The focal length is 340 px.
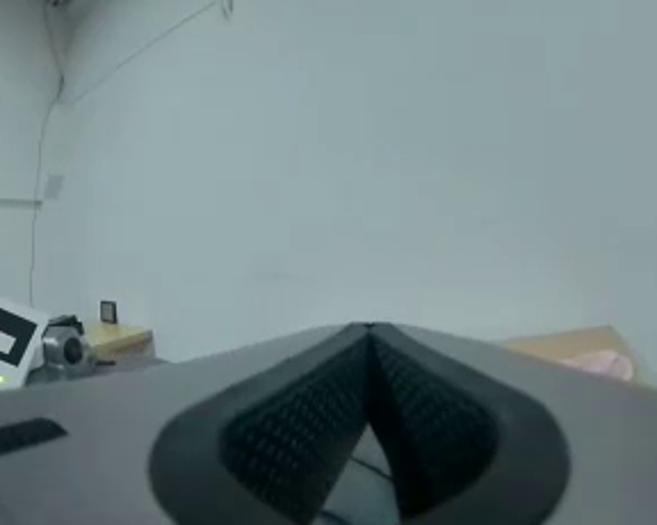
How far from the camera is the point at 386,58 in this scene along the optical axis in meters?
0.917

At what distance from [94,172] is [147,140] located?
588 millimetres

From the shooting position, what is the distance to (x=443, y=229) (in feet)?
3.122

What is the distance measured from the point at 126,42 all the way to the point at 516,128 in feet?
6.803

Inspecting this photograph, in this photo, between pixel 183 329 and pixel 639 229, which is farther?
pixel 183 329

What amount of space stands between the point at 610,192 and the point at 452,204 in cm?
43.0

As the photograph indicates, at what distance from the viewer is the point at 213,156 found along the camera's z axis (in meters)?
1.327

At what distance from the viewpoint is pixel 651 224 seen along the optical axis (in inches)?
26.89

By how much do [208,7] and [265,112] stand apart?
67.1 cm

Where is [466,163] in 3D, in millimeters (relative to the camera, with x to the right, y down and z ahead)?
(383, -260, 879)

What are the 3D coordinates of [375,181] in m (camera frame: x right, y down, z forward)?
(0.141, -0.240, 1.019)

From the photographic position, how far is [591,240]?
0.768 metres

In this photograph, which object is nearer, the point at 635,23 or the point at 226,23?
the point at 635,23

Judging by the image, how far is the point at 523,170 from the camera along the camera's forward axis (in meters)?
0.811

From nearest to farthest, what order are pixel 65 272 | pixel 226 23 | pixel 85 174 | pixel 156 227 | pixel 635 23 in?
pixel 635 23
pixel 226 23
pixel 156 227
pixel 85 174
pixel 65 272

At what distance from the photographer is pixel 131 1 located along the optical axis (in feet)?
5.043

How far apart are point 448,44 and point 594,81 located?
43.3cm

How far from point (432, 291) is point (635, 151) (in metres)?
0.681

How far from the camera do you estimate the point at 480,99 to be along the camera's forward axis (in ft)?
2.685

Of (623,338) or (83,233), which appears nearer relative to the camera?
(623,338)

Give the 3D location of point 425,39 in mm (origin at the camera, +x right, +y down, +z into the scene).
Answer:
(287, -649, 847)

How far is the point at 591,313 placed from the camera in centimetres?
80.8

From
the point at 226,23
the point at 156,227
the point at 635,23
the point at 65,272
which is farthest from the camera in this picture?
the point at 65,272
